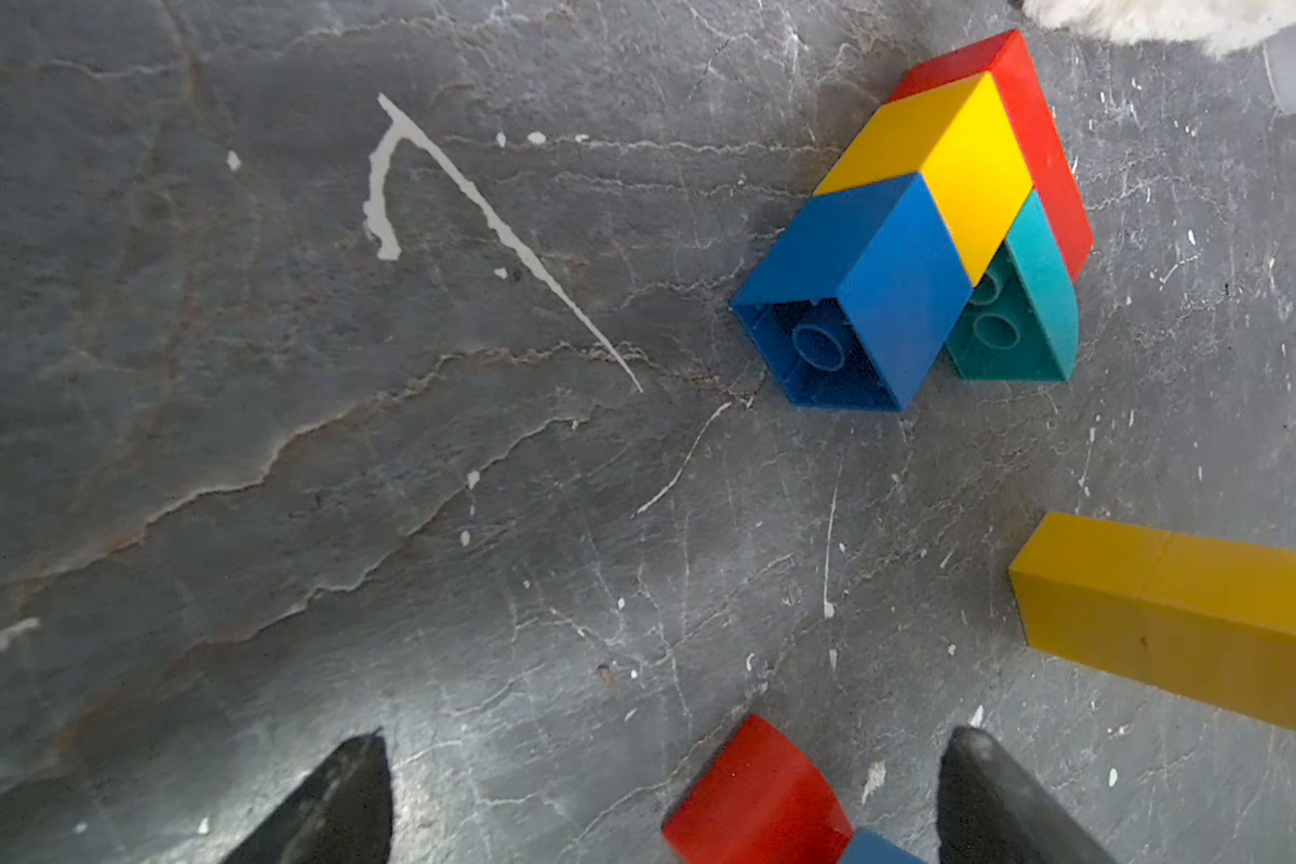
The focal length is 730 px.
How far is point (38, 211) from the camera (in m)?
0.095
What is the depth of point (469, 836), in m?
0.132
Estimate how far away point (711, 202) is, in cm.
16.4
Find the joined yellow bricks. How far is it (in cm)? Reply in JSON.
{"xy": [1178, 617], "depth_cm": 20.2}
